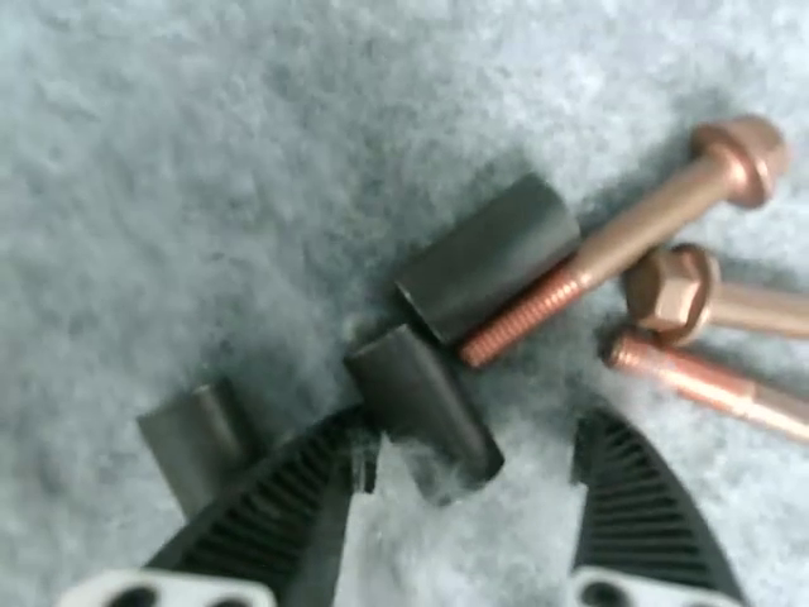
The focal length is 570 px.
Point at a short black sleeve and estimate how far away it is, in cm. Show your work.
Location: (425, 407)
Endpoints: (377, 341), (473, 488)
Size in pixels = √((473 − 377)² + (488 − 341)²) = 176 px
True size ≈ 3.7 cm
Depth = focal length × true size / size in pixels = 570 × 3.7 / 176 = 12.0 cm
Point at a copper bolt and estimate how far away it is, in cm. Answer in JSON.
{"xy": [659, 211], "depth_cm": 12.0}
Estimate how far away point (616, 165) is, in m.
0.12
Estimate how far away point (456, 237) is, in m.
0.12
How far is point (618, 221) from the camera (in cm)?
12.0
